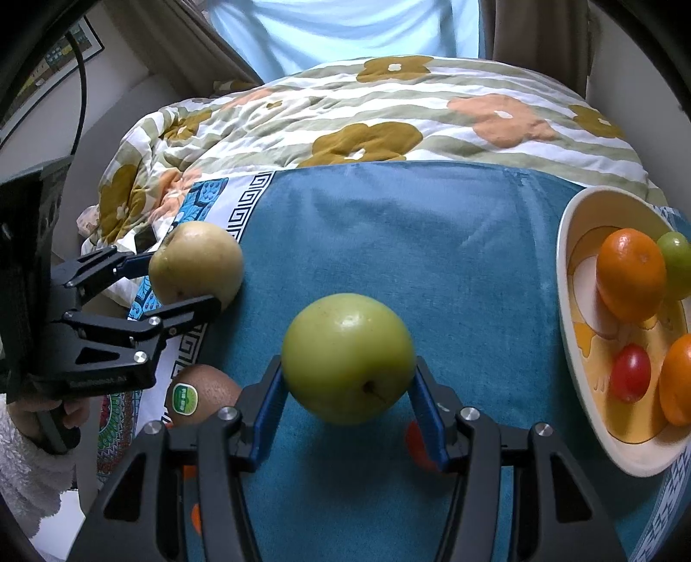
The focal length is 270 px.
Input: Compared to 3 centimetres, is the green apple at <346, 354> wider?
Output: Yes.
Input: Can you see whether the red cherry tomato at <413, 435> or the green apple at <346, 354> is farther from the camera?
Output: red cherry tomato
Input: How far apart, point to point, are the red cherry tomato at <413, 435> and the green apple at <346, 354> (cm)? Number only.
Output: 6.1
